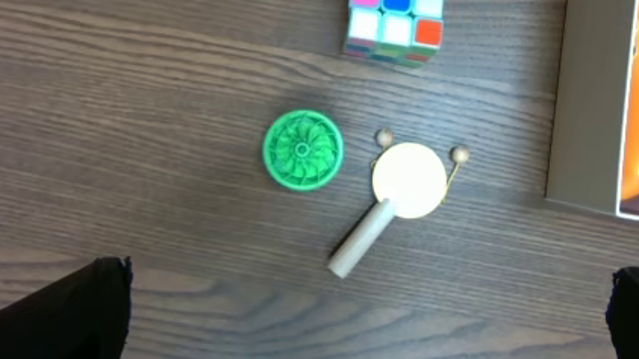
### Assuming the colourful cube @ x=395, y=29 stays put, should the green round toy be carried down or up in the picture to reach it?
up

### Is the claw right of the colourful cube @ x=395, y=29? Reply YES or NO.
NO

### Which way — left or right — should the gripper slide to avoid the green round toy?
right

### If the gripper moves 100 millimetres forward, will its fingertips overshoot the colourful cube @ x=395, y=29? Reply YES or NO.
NO

